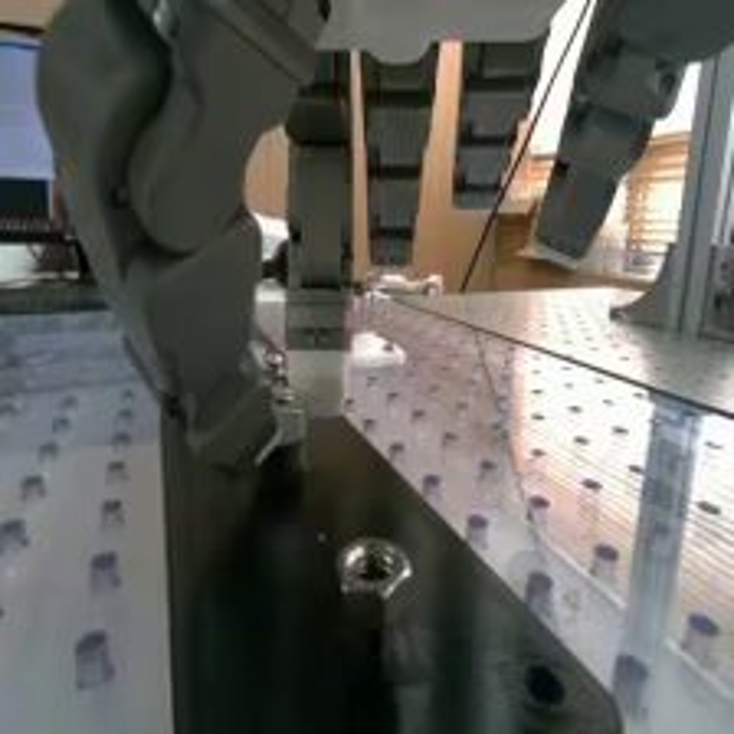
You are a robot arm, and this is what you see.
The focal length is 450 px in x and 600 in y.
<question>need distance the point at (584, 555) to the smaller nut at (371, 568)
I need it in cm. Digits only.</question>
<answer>6.9</answer>
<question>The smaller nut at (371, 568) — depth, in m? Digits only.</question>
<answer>0.085</answer>
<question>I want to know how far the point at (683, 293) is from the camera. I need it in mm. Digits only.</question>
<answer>396</answer>
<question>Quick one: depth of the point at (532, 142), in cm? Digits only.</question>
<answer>340.8</answer>
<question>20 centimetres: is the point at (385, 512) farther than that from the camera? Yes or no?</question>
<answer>no</answer>
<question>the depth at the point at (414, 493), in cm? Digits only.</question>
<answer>13.2</answer>
